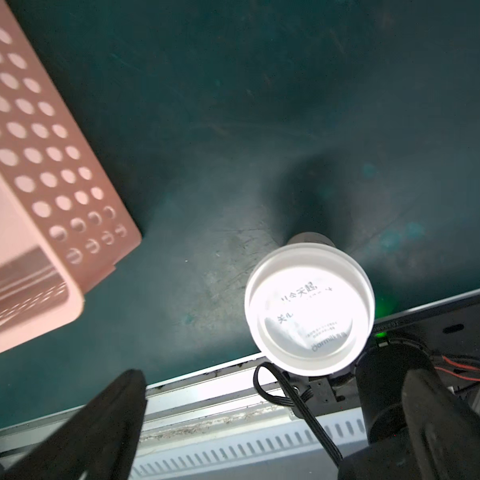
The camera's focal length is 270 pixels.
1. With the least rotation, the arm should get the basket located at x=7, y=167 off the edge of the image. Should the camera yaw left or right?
right
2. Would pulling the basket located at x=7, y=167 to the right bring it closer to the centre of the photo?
yes
